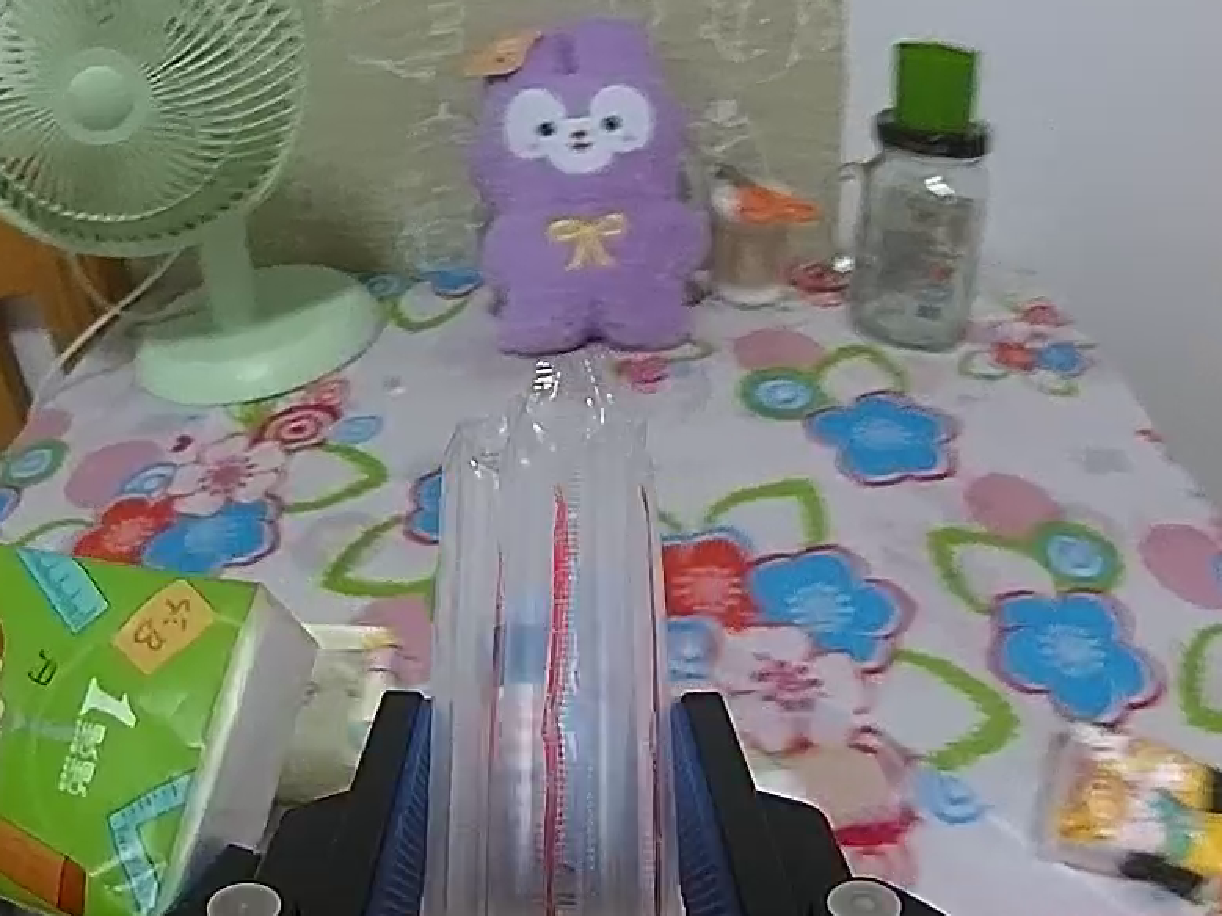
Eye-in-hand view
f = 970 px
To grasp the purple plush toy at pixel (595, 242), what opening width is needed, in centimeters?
12.0 centimeters
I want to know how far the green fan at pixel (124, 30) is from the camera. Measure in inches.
16.1 inches
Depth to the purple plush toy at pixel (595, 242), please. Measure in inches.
22.0 inches
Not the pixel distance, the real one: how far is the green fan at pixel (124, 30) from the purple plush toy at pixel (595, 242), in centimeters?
29.2 centimeters
